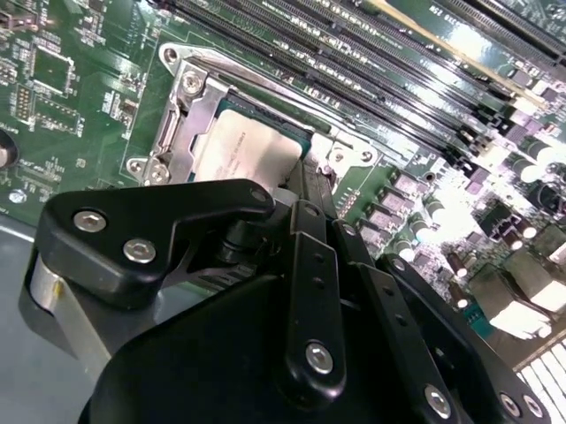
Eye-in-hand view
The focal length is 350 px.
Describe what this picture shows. A black robotic hand with jointed fingers reaches over a green circuit board, next to a silver processor in a metal-framed socket with rows of long dark slots nearby.
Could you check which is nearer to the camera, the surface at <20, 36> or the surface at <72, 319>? the surface at <72, 319>
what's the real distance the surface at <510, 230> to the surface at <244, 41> approximately 5.8 inches
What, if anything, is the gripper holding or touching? The black fingers are at the edge of the metal-framed processor socket and seem to be touching or gripping something there.
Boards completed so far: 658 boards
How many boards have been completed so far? 658 boards
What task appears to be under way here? The robotic hand seems to be working on the processor or its socket on a computer motherboard.
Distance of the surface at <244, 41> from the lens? approximately 5.4 inches
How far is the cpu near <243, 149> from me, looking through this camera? approximately 6.0 inches
